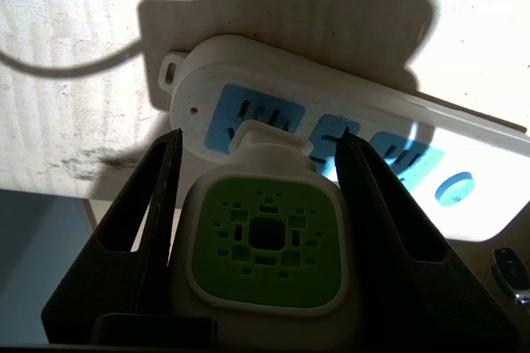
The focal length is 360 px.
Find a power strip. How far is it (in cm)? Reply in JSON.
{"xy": [238, 60], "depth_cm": 14.1}
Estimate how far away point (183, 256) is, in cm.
8.2
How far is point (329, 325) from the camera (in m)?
0.073
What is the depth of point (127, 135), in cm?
19.8
